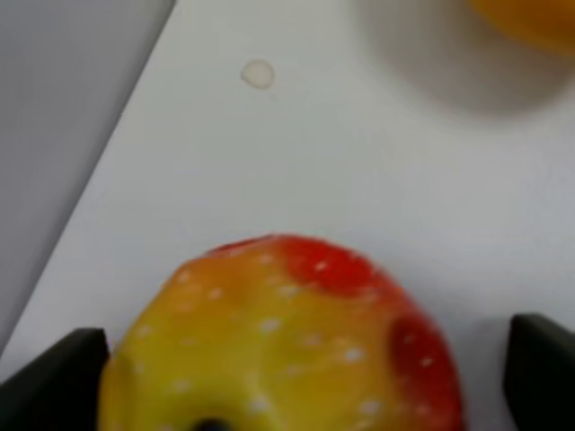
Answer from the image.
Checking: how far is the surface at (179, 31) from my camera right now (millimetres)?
146 millimetres
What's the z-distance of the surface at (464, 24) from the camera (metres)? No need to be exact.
0.13 metres
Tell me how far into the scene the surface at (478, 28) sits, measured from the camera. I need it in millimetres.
125 millimetres
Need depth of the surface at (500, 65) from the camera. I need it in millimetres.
122 millimetres
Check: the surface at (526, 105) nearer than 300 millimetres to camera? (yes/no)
yes
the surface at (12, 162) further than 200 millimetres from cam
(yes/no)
no
